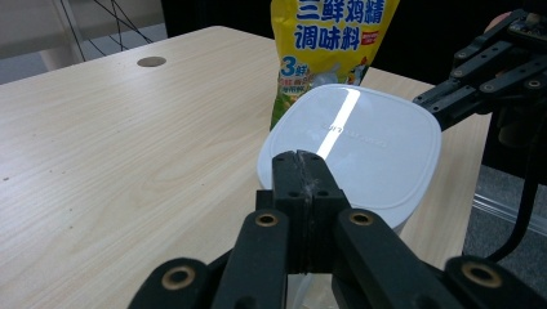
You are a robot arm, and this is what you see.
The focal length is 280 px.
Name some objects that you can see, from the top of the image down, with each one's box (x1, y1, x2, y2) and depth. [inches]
1. yellow seasoning bag: [271, 0, 399, 129]; 10.5 in
2. white plastic container: [257, 84, 441, 308]; 5.6 in

